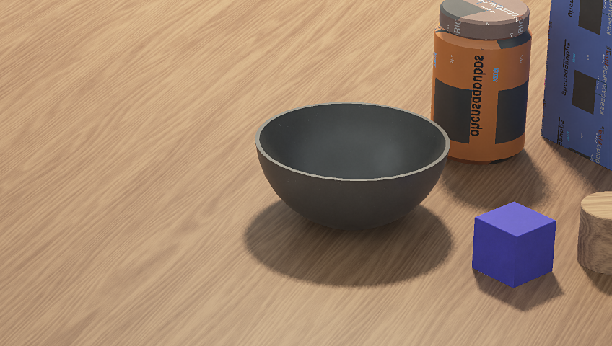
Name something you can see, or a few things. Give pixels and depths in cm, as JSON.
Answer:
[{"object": "cube", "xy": [513, 244], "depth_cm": 135.2}, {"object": "jar", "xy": [481, 78], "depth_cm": 150.6}]

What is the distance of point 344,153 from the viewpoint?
1.50 metres

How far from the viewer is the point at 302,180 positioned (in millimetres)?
1391

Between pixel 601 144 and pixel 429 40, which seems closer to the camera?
pixel 601 144

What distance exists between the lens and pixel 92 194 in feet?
4.86

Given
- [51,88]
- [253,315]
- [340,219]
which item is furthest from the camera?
[51,88]

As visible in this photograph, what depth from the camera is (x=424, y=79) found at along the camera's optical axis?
5.554 ft

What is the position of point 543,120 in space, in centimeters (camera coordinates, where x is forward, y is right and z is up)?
(158.4, 18.2, 4.1)

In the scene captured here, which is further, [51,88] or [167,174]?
[51,88]

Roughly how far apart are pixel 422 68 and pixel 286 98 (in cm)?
13.2

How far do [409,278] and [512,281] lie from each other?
0.07 meters

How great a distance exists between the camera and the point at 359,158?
4.927 ft

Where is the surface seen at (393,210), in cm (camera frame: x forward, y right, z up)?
(140.8, 6.0, -2.6)

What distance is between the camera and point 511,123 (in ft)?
5.02

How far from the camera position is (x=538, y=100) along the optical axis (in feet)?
5.44

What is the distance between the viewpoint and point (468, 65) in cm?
150.4

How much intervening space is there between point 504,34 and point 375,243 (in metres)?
0.19

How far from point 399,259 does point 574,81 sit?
238 millimetres
